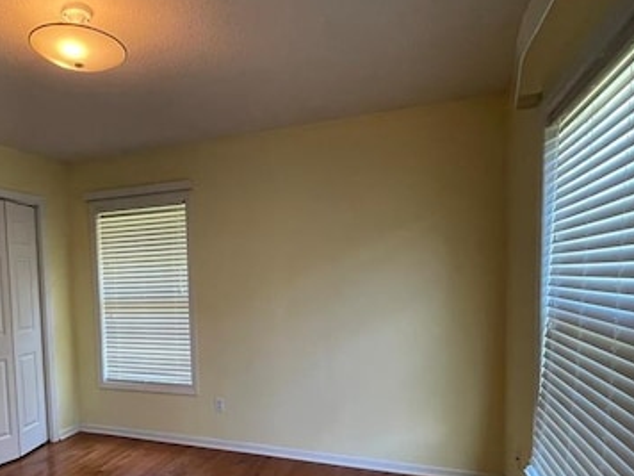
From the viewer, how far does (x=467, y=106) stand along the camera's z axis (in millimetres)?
3419

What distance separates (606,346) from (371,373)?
6.50 ft

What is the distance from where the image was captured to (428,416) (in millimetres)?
3295

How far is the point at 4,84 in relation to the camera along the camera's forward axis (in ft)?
7.90

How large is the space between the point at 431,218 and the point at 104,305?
9.18ft

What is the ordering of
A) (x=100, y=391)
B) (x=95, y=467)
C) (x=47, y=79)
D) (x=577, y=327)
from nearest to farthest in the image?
(x=577, y=327), (x=47, y=79), (x=95, y=467), (x=100, y=391)

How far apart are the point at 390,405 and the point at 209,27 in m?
2.60

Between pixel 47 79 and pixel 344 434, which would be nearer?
pixel 47 79

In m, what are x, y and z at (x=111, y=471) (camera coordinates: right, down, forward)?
(-1.50, 1.71, 3.02)

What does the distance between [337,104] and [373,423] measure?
2.18 metres

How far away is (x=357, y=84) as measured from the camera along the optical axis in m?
2.99

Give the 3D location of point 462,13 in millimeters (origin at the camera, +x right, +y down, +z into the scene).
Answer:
(572, -926, 2354)

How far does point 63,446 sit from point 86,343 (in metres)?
0.94

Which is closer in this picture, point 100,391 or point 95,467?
point 95,467

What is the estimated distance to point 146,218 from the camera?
3.89 metres

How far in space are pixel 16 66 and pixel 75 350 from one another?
2634mm

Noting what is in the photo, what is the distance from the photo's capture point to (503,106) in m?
3.38

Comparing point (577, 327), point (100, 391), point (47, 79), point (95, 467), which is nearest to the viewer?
point (577, 327)

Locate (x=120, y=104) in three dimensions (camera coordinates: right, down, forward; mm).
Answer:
(-1225, -816, 2857)

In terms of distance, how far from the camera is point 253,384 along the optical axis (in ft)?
11.7

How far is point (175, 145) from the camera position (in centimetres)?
381

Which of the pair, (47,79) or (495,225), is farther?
(495,225)

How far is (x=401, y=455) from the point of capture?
330cm
